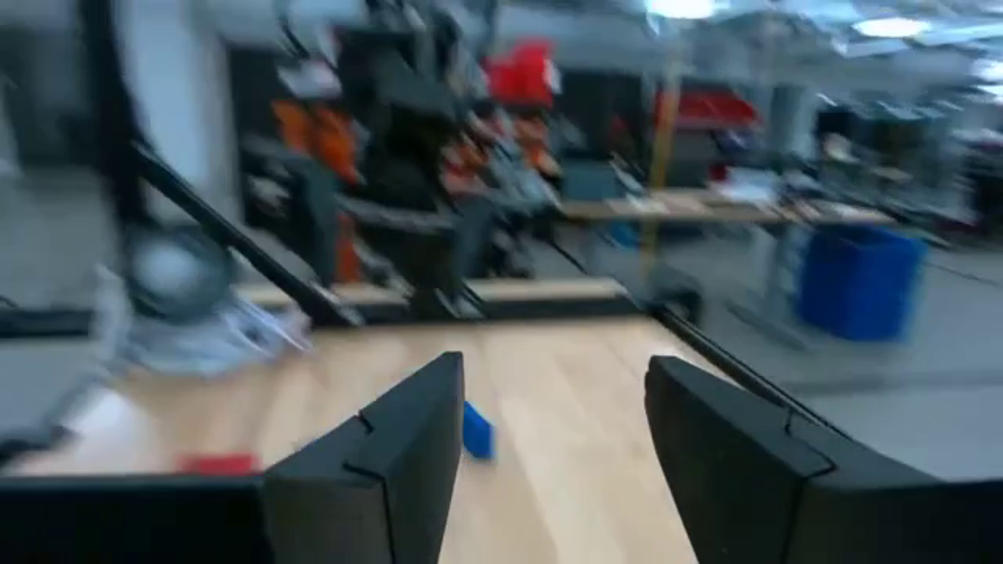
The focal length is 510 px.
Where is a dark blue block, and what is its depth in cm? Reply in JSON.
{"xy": [478, 433], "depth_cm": 45.5}
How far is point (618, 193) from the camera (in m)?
2.669
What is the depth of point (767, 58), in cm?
416.8
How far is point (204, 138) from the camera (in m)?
4.227
